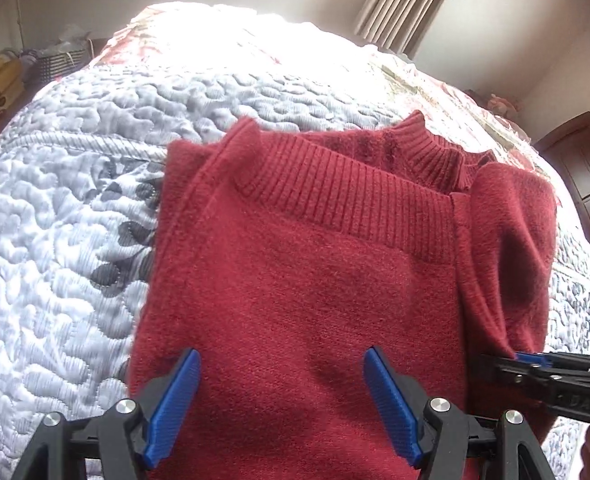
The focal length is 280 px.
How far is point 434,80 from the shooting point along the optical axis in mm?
939

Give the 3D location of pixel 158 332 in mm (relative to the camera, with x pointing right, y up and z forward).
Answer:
(-64, -42, 113)

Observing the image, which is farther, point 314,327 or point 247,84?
point 247,84

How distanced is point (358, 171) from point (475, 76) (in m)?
1.810

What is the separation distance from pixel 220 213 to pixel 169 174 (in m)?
0.051

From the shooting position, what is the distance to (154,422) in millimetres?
60

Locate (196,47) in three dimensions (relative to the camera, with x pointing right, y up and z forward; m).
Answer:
(-0.268, 0.563, 0.620)

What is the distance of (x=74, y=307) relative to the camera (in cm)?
12.5

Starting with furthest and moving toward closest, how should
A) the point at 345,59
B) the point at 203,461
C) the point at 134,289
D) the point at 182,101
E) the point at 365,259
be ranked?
the point at 345,59, the point at 182,101, the point at 365,259, the point at 134,289, the point at 203,461

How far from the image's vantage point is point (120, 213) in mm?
163

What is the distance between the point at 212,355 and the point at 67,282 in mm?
108

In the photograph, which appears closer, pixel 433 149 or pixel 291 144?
pixel 291 144

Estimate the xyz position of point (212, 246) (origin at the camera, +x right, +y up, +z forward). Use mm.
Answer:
(-44, -3, 144)

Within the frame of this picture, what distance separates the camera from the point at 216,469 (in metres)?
0.105

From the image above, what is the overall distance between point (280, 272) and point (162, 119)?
167 mm

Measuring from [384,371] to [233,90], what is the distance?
10.23 inches

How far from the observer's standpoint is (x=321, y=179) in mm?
203

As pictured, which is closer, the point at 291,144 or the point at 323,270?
the point at 323,270

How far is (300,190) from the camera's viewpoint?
195 millimetres

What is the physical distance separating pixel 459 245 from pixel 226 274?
0.184 metres

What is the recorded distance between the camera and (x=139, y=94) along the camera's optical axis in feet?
0.661

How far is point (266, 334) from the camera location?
148mm

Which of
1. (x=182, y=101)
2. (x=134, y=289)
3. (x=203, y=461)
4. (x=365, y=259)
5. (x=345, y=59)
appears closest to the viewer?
(x=203, y=461)
